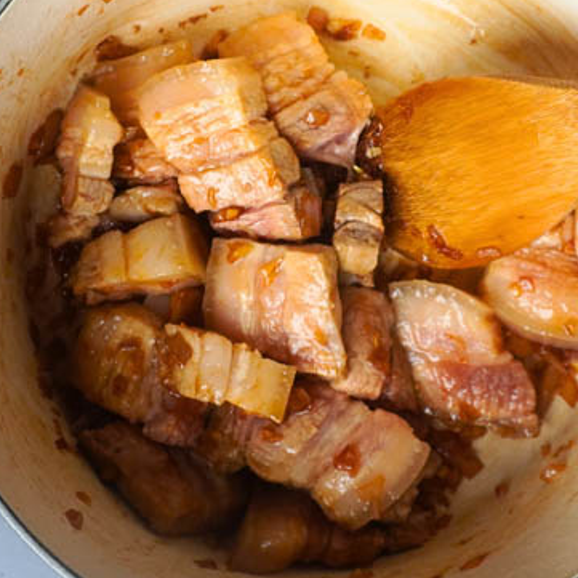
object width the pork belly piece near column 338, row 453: 3.7 centimeters
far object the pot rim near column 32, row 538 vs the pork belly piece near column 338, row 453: the pork belly piece
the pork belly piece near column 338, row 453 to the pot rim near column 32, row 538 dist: 10.8 centimeters
